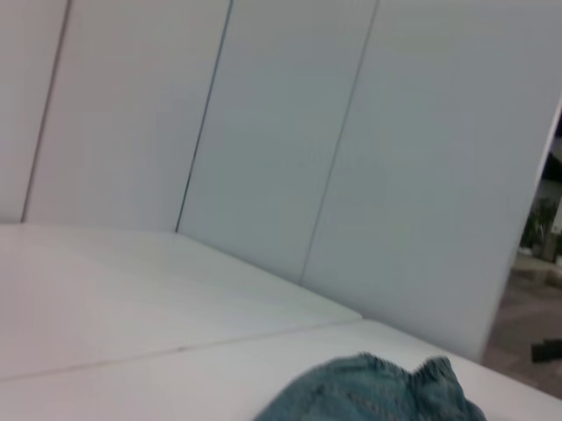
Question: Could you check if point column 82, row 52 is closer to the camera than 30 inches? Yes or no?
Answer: no

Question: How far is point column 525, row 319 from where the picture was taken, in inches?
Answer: around 173.3 inches

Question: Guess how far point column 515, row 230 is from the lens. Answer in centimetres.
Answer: around 91.0 centimetres

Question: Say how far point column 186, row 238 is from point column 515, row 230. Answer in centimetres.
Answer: around 77.8 centimetres

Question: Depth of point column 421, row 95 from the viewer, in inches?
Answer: around 40.5 inches

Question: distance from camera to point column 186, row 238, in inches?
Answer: around 53.7 inches

